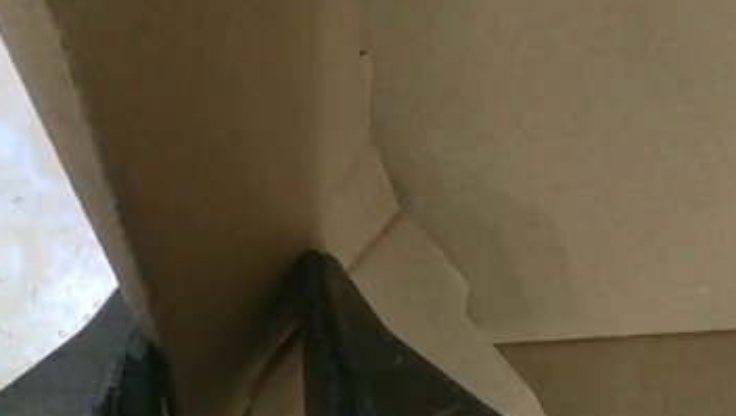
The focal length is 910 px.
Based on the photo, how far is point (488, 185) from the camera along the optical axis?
0.19 metres

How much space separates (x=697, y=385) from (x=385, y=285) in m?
0.09

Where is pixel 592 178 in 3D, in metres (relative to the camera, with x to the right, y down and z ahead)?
(0.044, -0.006, 0.190)

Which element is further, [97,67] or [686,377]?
[686,377]

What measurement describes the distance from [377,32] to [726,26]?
0.209ft

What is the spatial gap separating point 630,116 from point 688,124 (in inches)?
0.47

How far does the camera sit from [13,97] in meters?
0.24

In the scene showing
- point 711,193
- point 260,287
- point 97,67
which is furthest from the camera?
point 711,193

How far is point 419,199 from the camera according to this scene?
0.625 feet

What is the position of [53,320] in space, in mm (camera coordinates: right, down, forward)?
(-88, 31, 243)

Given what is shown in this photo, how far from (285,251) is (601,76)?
75mm

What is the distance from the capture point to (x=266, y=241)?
0.425ft

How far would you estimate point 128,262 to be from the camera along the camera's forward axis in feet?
0.31

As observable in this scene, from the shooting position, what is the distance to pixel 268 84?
11.6 cm

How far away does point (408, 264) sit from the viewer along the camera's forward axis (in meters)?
0.18

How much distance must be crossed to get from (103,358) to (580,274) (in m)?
0.14

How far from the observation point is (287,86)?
12.3cm

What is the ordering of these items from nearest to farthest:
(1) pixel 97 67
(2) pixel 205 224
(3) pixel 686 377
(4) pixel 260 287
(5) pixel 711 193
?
(1) pixel 97 67, (2) pixel 205 224, (4) pixel 260 287, (5) pixel 711 193, (3) pixel 686 377

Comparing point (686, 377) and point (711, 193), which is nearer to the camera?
point (711, 193)

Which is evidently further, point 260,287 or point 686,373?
point 686,373

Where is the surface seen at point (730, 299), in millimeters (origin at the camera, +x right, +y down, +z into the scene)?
(80, 20, 216)

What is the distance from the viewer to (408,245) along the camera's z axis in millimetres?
184

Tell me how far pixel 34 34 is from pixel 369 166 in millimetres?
109
